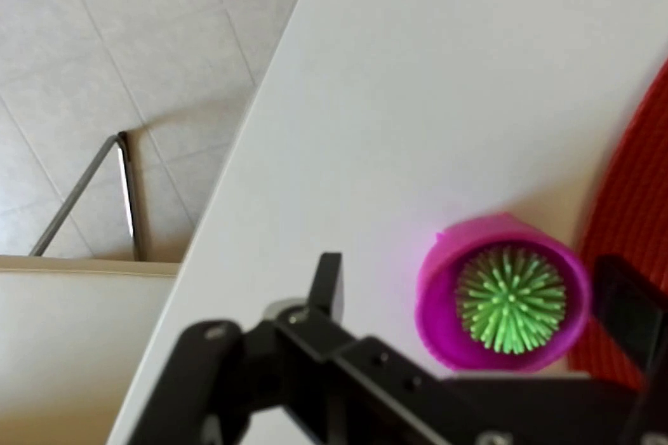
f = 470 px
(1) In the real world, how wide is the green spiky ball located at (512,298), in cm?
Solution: 3.6
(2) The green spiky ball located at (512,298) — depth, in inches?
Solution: 6.2
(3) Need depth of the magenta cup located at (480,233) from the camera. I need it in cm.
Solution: 15.6
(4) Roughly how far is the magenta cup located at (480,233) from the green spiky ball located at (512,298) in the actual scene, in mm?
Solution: 25
